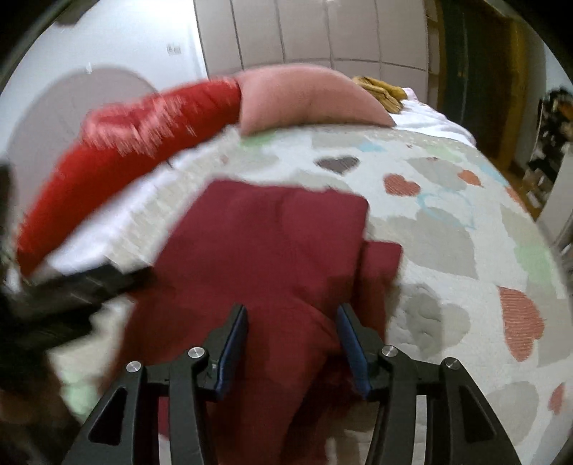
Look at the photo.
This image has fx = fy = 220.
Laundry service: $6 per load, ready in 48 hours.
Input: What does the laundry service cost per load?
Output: The laundry service costs $6 per load.
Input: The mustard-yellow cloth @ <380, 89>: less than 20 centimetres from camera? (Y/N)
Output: N
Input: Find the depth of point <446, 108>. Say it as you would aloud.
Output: one hundred seventy-five centimetres
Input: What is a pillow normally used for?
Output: Resting your head on.
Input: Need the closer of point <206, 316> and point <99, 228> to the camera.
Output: point <206, 316>
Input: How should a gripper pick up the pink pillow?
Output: Pinch it gently but firmly.
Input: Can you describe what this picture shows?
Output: A dark red piece of fabric lies on a bed with a patterned cover, with pillows and a yellow cloth behind it and black gripper parts in the foreground.
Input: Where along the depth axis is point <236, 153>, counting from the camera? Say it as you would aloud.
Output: forty-four centimetres
